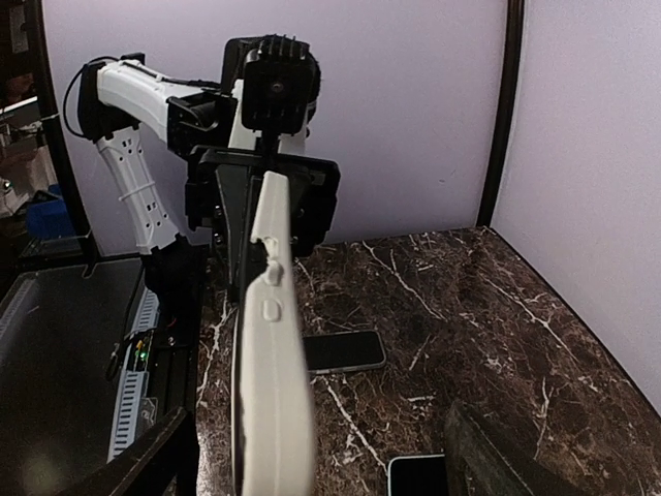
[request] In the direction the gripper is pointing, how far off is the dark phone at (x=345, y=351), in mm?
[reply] 346 mm
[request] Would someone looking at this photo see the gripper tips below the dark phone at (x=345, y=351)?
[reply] yes
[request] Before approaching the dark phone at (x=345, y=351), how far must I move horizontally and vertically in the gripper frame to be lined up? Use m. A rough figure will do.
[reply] 0.04 m right / 0.28 m down
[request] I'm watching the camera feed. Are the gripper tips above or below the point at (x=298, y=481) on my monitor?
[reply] above
